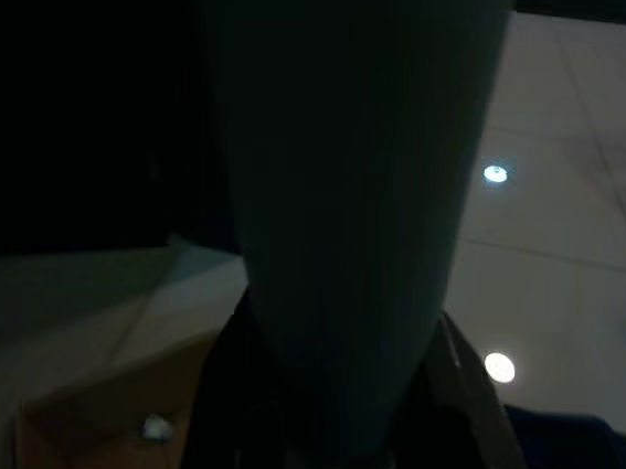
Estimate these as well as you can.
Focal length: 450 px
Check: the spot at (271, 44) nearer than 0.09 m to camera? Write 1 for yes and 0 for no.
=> 1
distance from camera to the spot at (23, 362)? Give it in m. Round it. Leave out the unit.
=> 0.82
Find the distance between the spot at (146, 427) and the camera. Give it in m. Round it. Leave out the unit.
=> 0.73
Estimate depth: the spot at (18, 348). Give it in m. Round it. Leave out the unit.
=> 0.84
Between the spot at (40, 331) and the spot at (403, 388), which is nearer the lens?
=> spot at (403, 388)
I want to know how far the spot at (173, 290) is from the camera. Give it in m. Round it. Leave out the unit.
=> 0.93
